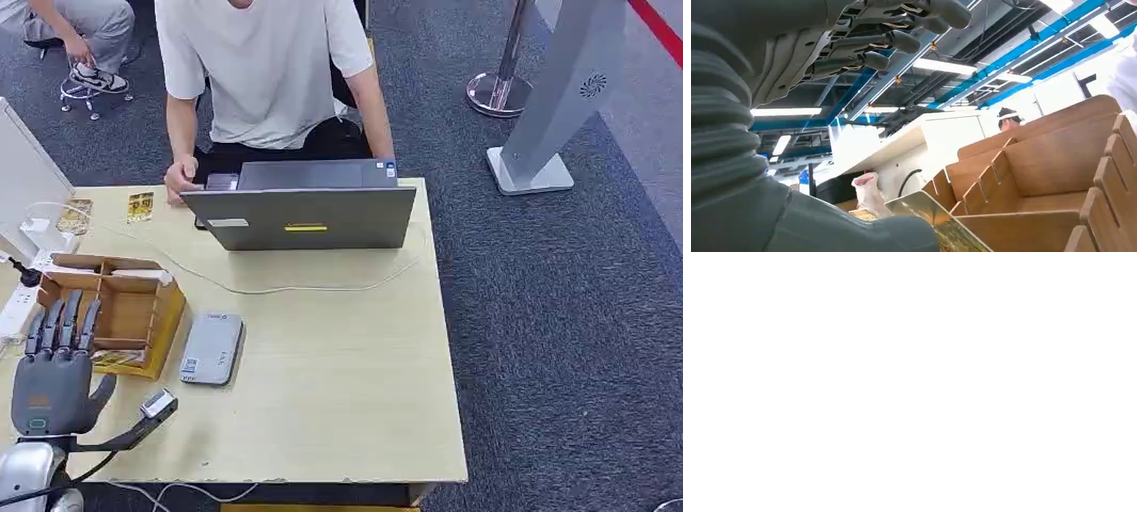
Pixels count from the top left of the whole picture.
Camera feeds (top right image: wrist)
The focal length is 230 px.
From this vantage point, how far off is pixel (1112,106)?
About 19.0cm from the camera.

